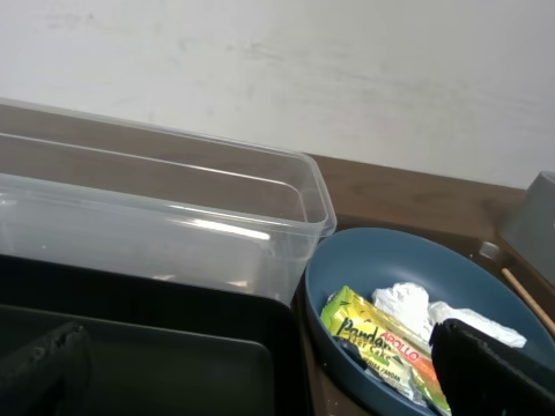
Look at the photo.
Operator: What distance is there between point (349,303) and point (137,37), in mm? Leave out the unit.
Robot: 449
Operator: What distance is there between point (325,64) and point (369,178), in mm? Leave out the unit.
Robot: 188
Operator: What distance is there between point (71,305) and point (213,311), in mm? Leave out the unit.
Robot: 103
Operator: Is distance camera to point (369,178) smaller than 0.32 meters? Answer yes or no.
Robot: no
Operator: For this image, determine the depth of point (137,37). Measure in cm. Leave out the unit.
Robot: 50.6
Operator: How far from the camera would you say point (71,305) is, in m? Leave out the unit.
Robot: 0.264
